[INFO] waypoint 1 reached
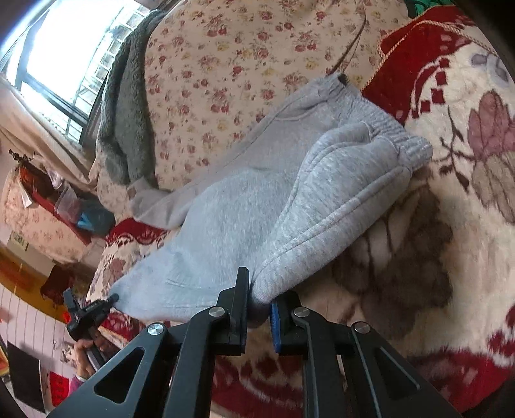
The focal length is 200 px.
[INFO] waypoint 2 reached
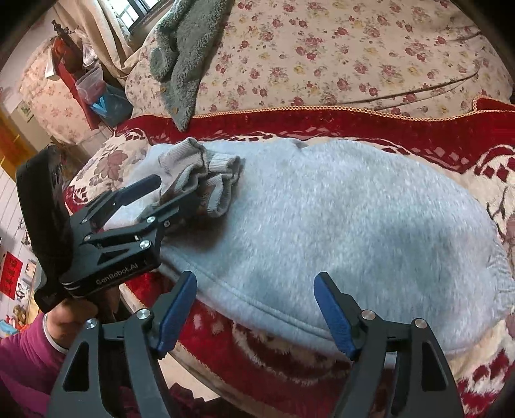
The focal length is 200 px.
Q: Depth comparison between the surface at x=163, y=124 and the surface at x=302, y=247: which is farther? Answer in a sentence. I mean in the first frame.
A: The surface at x=163, y=124 is farther.
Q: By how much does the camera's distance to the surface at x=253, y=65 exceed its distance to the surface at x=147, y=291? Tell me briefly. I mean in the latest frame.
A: 0.129 m, approximately.
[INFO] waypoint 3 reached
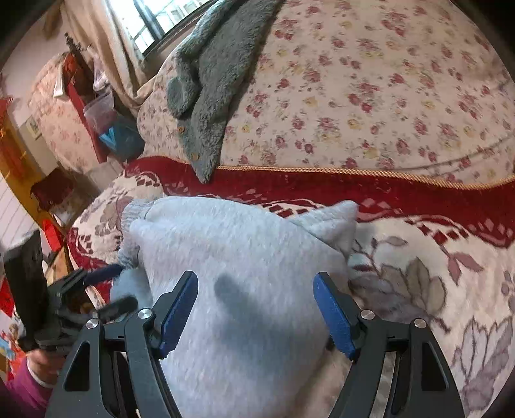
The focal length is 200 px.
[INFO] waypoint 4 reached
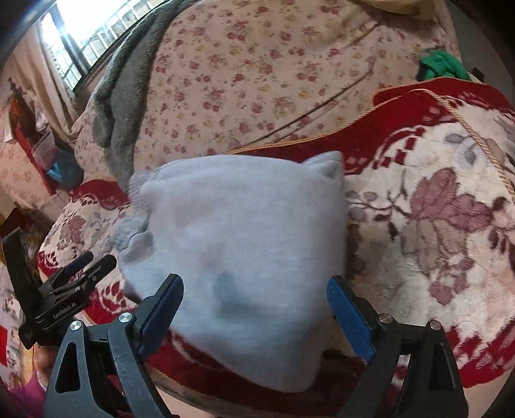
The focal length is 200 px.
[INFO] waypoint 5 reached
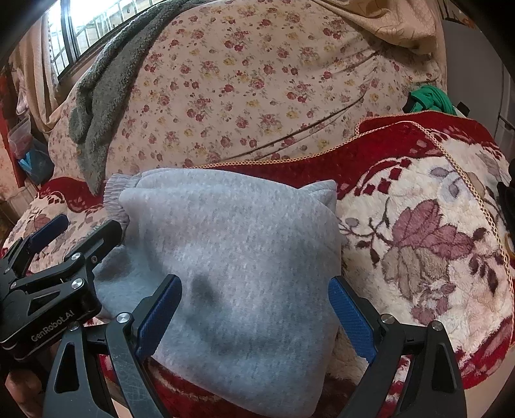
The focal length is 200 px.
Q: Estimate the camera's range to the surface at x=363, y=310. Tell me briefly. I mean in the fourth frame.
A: Around 0.074 m.
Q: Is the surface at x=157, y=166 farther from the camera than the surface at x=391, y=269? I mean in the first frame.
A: yes
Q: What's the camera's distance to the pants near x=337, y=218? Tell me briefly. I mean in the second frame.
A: Close to 0.157 m.
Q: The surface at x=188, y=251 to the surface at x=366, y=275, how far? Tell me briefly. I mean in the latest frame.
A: Roughly 0.225 m in a straight line.
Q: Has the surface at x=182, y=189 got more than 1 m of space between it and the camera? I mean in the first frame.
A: no
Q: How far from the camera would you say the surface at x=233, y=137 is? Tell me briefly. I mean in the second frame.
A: Somewhere near 0.445 m.
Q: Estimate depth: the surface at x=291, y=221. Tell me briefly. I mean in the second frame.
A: Around 0.171 m.
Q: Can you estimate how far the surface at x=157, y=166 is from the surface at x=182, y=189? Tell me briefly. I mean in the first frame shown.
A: Close to 0.166 m.
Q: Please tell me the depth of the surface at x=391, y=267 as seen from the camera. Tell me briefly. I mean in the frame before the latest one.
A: Maybe 0.197 m.
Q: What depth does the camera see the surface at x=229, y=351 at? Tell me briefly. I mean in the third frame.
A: Depth: 0.117 m.
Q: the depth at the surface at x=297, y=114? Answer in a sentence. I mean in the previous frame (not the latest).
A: It's 0.400 m away.
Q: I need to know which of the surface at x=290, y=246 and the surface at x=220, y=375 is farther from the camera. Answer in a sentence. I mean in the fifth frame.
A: The surface at x=290, y=246 is farther.
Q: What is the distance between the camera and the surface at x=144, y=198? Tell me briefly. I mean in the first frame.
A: Roughly 0.567 m from the viewpoint.
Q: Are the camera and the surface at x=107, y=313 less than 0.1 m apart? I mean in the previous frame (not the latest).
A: no
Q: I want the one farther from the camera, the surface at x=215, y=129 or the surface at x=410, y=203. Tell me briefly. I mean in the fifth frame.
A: The surface at x=215, y=129, I'd say.
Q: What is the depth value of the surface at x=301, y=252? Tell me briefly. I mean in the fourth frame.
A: Close to 0.140 m.
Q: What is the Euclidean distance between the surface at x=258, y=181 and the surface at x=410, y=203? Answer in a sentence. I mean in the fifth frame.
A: It's about 0.234 m.
